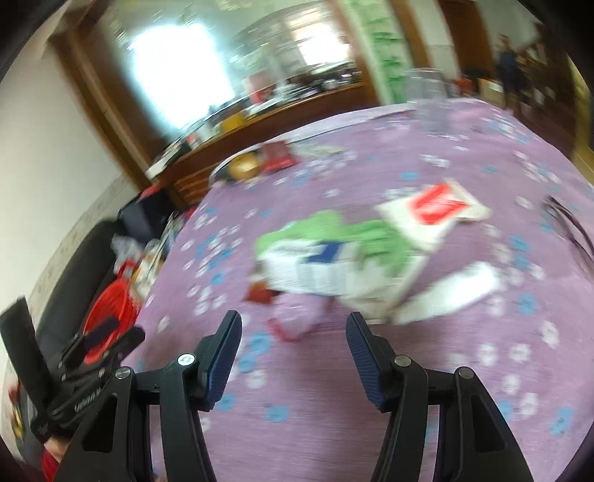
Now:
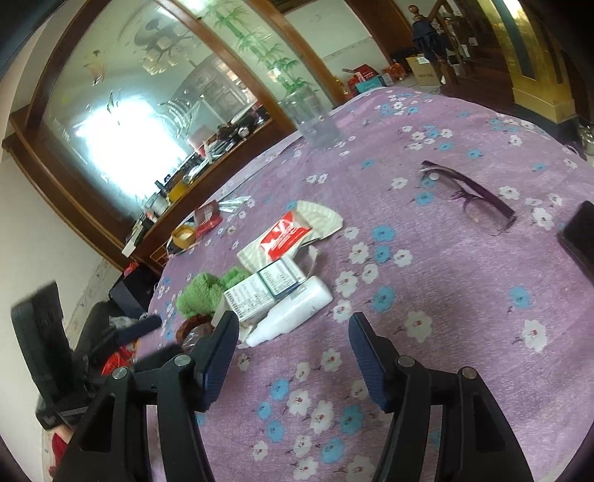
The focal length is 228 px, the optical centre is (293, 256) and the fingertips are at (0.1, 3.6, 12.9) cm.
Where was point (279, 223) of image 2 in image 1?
[434, 189]
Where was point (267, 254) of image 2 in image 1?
[418, 218]
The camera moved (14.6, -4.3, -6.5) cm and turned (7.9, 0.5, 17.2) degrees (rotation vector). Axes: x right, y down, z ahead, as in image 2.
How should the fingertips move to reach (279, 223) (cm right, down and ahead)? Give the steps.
Match in image 1: (434, 189)
Lens distortion: too large to triangulate
Depth by eye ~ 28.4 cm
Right of the camera = (x - centre x) * depth / focal length = (279 - 293) * 28.4 / 228 = -1.7 cm
Down from the camera = (y - centre y) * depth / focal length = (223 - 256) * 28.4 / 228 = -4.1 cm
Offset = (right, down, depth) - fingertips = (-1.7, -4.1, 28.4) - (0.1, 3.6, 12.9) = (-1.8, -7.7, 15.5) cm
Is that point where the fingertips would close? no
